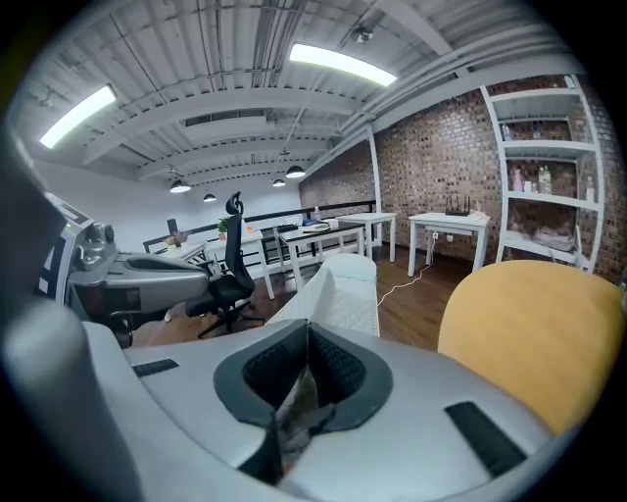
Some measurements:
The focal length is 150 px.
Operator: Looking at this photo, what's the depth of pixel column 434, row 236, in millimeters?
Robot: 1991 millimeters
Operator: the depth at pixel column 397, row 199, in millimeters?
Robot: 2559 millimeters
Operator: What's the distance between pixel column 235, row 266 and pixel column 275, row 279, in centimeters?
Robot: 121.7 centimeters
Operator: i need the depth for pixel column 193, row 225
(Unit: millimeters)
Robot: 4947 millimeters
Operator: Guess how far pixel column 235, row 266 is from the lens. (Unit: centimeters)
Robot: 103.8 centimeters
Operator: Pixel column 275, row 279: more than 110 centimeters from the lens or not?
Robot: Yes
